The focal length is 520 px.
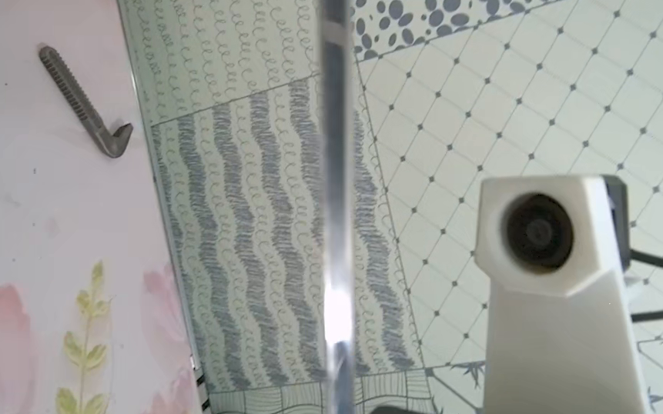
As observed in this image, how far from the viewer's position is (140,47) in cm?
70.7

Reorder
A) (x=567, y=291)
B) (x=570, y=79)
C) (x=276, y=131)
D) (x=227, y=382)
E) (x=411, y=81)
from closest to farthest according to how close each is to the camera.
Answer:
(x=567, y=291) → (x=570, y=79) → (x=411, y=81) → (x=276, y=131) → (x=227, y=382)

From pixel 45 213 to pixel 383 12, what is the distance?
0.408 meters

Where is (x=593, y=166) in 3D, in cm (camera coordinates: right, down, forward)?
(28.3, -4.3, 55.4)

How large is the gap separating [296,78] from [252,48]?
0.071 m

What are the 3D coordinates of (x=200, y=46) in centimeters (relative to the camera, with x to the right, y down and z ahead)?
(-17.3, -20.1, 67.5)

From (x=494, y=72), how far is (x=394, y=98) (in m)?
0.117

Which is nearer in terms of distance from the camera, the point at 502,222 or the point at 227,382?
the point at 502,222

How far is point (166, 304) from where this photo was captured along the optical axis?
613 mm

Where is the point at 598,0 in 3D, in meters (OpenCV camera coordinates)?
(0.284, -0.207, 0.532)

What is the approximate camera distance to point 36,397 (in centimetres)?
43.6

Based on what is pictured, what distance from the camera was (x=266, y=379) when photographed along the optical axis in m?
0.708

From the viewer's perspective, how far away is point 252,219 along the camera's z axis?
0.684 metres

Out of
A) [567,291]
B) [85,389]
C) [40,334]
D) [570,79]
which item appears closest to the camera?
[567,291]

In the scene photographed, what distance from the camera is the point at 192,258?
71.8 cm

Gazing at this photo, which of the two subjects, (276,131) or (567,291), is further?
(276,131)

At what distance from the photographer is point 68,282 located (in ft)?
1.591

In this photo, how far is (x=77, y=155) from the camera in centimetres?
51.8

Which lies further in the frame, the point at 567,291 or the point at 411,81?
the point at 411,81

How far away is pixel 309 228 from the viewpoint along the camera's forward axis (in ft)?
2.171

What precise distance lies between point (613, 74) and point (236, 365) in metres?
0.569

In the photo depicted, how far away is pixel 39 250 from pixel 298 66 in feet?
1.124

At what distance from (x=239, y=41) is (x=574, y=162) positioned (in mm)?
426
